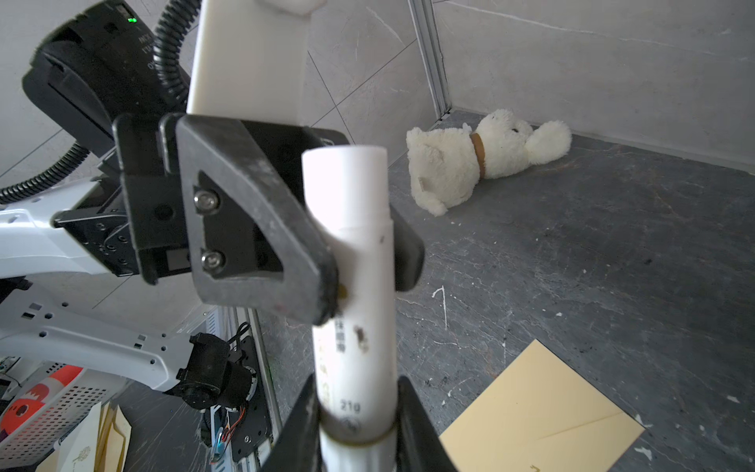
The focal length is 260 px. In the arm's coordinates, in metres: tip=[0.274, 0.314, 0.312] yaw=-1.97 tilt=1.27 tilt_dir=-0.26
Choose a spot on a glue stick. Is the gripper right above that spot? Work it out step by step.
Glue stick: at (347, 192)
Going straight down, the gripper lands at: (357, 387)
Error right in the picture ≈ 0.025 m (as if seen from straight overhead; perspective puts the point's pixel left of the landing spot)
Error up in the picture ≈ 0.020 m
Picture right, in the arm's axes = (cos(yaw), sin(yaw)) = (cos(-1.97), sin(-1.97)) = (-0.389, -0.921)
Picture up, in the arm's axes = (-sin(yaw), cos(yaw)) = (0.921, -0.389)
Move = error right × picture right + error up × picture up = 0.025 × (-0.389, -0.921) + 0.020 × (0.921, -0.389) = (0.009, -0.031) m
Target = tip + move = (0.274, 0.314) + (0.009, -0.031) = (0.283, 0.283) m
Length of the move = √(0.009² + (-0.031)²) = 0.032 m
Lined up (within 0.02 m)? 0.032 ≥ 0.02, so no
